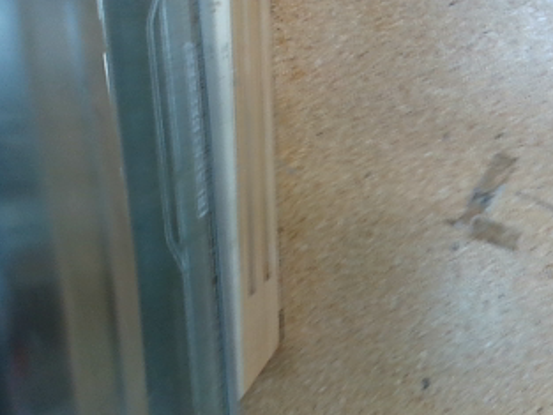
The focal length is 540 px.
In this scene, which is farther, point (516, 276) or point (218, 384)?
point (516, 276)

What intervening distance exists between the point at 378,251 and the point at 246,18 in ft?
0.451

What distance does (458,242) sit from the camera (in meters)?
0.279

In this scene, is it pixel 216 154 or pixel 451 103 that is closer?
pixel 216 154

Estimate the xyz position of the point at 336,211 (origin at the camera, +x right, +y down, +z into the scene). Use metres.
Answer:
(0.033, 0.002, 0.295)

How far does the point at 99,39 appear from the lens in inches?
8.04

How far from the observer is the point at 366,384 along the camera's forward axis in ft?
1.000

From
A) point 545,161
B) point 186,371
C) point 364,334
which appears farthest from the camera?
point 364,334

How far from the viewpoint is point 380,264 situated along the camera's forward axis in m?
0.292

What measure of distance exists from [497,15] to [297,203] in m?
0.137

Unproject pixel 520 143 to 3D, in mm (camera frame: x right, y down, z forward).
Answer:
(120, -31, 264)

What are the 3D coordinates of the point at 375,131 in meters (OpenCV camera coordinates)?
(0.052, -0.040, 0.282)

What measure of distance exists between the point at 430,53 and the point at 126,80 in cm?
15.0

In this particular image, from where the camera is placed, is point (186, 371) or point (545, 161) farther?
point (545, 161)

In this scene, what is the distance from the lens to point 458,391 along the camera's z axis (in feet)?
0.956

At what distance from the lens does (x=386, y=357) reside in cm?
29.9

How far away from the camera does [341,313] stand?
302 millimetres

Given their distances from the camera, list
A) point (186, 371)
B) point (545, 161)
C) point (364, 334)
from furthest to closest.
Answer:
point (364, 334) → point (545, 161) → point (186, 371)

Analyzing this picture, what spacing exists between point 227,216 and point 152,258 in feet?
0.122

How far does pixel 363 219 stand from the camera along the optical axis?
0.291 metres

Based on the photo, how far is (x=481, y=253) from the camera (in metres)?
0.277

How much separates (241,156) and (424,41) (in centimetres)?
11.0

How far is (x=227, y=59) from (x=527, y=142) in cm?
15.1
